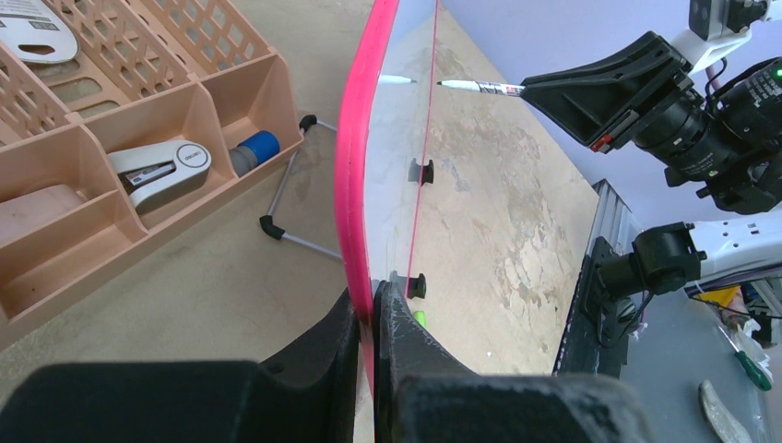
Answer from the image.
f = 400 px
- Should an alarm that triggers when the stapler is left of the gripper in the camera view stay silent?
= no
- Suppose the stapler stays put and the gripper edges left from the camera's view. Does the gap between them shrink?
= yes
